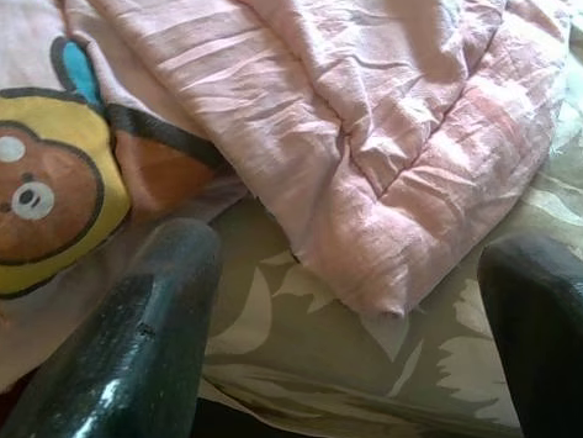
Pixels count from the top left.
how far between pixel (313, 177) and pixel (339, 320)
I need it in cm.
Roughly 7.3 cm in a straight line.
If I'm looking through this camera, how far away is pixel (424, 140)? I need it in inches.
Looks like 8.6 in.
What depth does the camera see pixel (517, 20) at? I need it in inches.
Roughly 9.9 in from the viewpoint.
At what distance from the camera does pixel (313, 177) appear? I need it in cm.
Roughly 20.8 cm.
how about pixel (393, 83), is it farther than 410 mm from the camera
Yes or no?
No
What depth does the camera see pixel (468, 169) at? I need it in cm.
It's 21.2 cm away.
